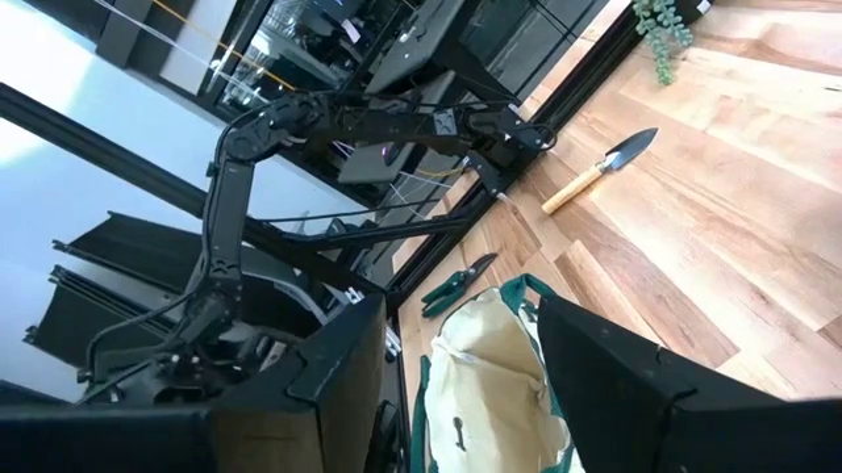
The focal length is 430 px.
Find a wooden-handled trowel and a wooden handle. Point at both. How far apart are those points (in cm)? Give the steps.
Wooden-handled trowel: pixel (633, 146), depth: about 53.9 cm
Wooden handle: pixel (588, 176), depth: about 56.6 cm
Gap across the image: about 5.8 cm
Depth gap = 56.6 - 53.9 = 2.7 cm
Total distance = sqrt(gap across the image^2 + depth gap^2) = sqrt(5.8^2 + 2.7^2) = 6.4 cm
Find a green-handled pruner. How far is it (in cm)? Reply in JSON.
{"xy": [445, 294], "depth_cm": 71.8}
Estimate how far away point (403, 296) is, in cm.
84.1
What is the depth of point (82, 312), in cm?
251.5
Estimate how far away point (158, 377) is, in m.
0.372
